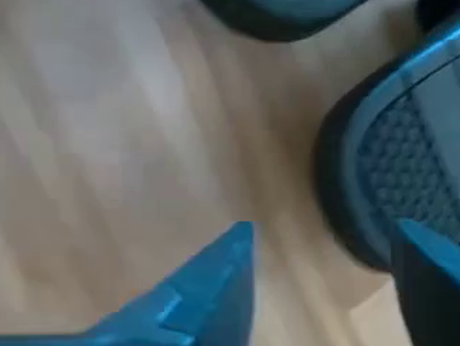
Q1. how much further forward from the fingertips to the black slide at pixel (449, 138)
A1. I'd say 7.7 cm.

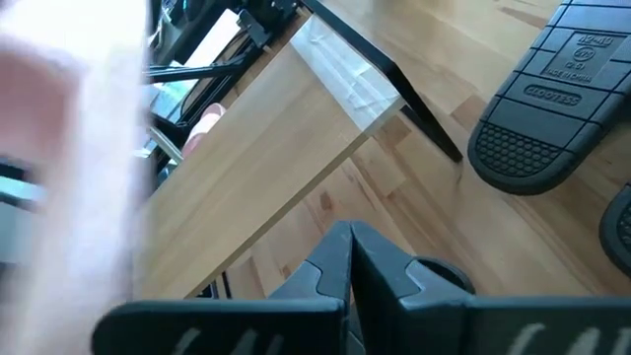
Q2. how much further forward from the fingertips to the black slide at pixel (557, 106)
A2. I'd say 16.1 cm.

